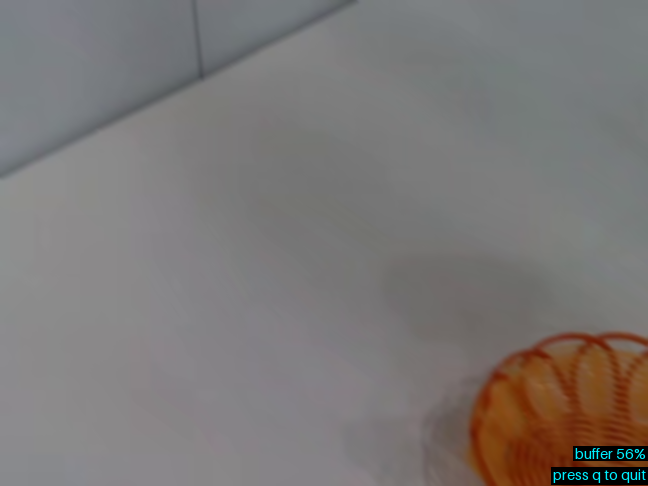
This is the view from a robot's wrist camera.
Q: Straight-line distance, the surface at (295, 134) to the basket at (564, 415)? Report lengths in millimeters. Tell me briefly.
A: ~265 mm
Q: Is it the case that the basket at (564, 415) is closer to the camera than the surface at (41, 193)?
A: Yes
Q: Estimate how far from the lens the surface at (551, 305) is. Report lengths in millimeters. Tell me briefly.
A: Approximately 388 mm.
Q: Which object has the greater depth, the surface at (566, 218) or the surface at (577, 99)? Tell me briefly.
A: Farther: the surface at (577, 99)
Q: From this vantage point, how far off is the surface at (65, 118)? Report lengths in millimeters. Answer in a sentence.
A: It's about 437 mm away.
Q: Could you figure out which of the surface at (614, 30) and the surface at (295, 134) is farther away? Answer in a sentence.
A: The surface at (614, 30) is farther.
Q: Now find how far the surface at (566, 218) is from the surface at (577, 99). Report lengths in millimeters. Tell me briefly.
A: 136 mm
